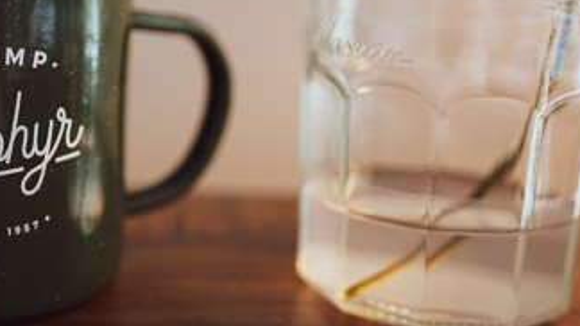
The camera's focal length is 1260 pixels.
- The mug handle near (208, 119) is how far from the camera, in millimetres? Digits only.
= 336
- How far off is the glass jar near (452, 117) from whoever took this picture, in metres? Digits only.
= 0.300
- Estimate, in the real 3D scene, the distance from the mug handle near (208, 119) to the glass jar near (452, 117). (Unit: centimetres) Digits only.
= 6.8
